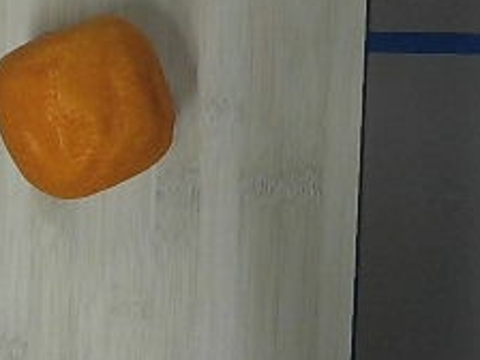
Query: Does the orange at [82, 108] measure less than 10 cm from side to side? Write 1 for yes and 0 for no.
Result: 1
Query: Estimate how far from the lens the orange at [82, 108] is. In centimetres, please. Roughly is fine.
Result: 39 cm
